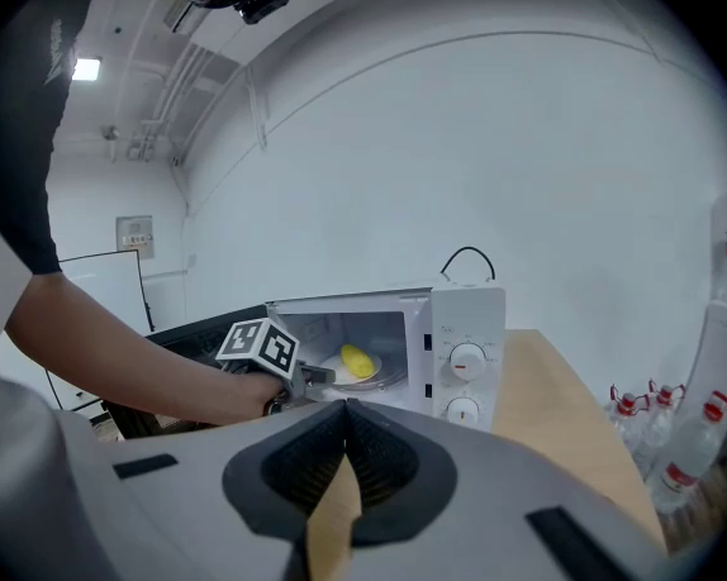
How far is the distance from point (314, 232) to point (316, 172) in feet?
0.997

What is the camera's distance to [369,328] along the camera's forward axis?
22.56 inches

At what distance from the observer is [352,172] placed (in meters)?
0.781

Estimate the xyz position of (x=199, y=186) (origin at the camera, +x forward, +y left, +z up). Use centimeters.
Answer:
(146.7, 167.4, 111.7)

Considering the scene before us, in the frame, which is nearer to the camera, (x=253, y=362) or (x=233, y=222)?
(x=253, y=362)

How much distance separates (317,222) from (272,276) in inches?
17.82

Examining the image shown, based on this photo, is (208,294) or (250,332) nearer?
(250,332)

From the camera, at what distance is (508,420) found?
242 millimetres

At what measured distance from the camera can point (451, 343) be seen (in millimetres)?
198

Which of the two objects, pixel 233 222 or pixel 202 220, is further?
pixel 202 220

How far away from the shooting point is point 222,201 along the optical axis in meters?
1.273

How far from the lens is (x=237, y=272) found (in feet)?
4.163

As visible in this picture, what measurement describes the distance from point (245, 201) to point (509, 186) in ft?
4.809

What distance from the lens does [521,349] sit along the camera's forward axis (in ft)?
1.525

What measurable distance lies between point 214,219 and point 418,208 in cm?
167.0

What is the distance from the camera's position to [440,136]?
604mm

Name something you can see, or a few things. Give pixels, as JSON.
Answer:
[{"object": "corn", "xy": [354, 360]}]

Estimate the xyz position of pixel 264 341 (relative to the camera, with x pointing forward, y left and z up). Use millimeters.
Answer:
(214, 123, -62)
